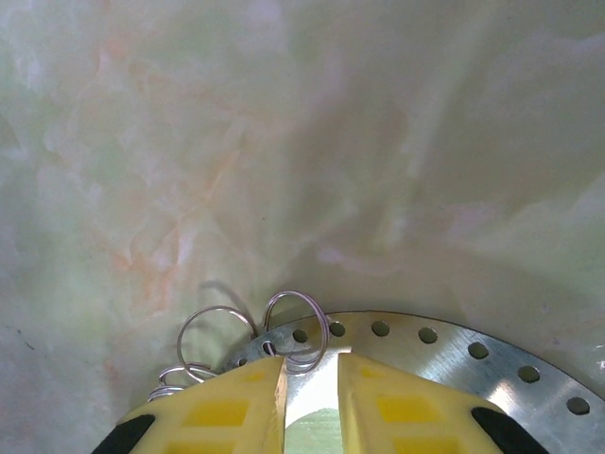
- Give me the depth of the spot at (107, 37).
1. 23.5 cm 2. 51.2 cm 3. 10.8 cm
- 3.
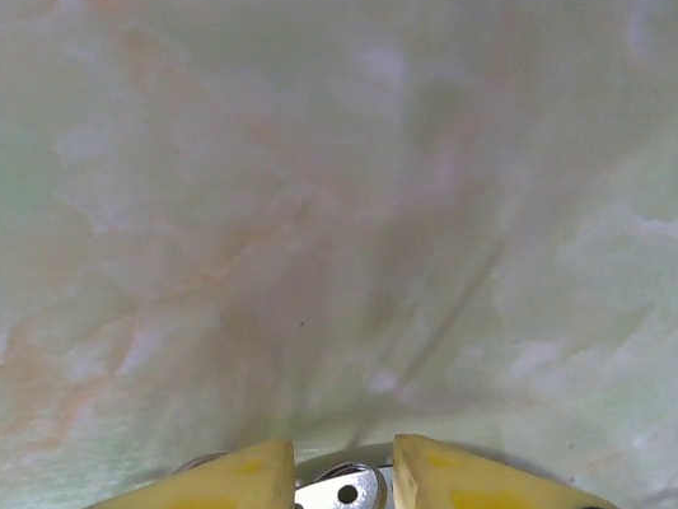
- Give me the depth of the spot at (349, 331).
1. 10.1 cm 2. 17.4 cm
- 1.
